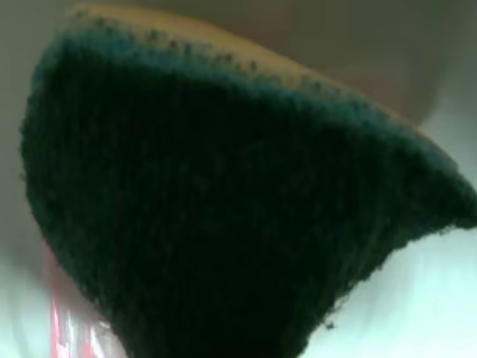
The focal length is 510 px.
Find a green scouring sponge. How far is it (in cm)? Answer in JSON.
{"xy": [233, 186], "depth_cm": 6.1}
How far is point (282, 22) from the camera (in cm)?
7.0
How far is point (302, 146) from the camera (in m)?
0.062
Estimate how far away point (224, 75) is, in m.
0.062
